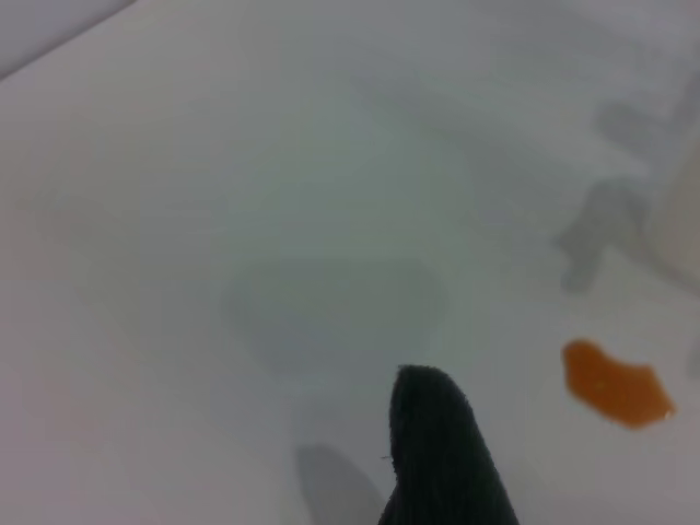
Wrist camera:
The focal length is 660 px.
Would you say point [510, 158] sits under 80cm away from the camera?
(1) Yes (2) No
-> 1
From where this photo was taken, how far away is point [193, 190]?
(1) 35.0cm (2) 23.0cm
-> 1
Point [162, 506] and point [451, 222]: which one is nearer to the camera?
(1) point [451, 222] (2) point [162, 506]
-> 2
